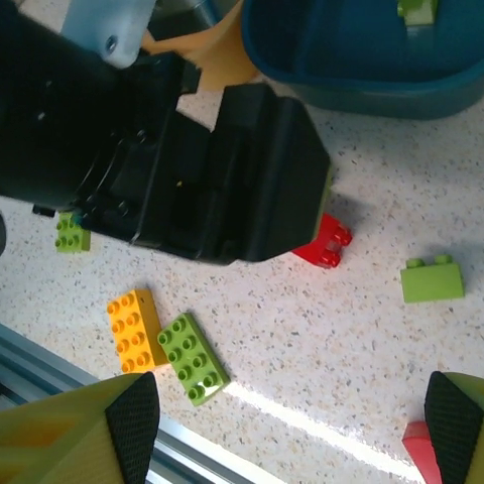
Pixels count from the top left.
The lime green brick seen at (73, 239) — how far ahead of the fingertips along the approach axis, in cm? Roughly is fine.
25 cm.

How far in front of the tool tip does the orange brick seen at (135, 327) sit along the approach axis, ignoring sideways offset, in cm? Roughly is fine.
18 cm.

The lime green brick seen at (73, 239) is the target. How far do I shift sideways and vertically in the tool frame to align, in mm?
Left 196 mm and down 80 mm.

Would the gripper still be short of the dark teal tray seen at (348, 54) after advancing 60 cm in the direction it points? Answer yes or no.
No.

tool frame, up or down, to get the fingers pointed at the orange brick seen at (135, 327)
Down.

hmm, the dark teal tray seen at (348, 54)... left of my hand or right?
Right.

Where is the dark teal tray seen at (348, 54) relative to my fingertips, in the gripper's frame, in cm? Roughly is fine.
Right 4 cm, up 7 cm and forward 25 cm.

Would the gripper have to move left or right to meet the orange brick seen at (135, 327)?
Left.

